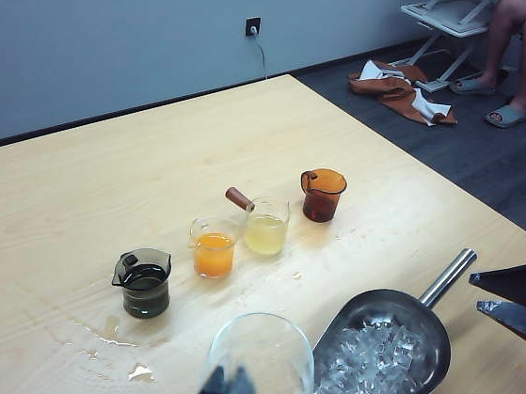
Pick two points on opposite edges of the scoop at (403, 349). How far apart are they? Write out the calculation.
Actual size ≈ 12.2 cm
Opposite edges: (365, 292), (431, 391)
Apparent size = √((431 - 365)² + (391 - 292)²) = 119 px
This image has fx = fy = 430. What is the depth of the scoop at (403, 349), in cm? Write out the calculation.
Distance = focal length × actual size / apparent size = 430 × 12.2 / 119 = 44.1 cm
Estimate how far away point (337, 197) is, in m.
0.614
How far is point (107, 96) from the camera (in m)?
1.973
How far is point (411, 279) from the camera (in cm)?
58.7
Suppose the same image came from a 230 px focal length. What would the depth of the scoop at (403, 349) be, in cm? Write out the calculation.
Distance = focal length × actual size / apparent size = 230 × 12.2 / 119 = 23.6 cm
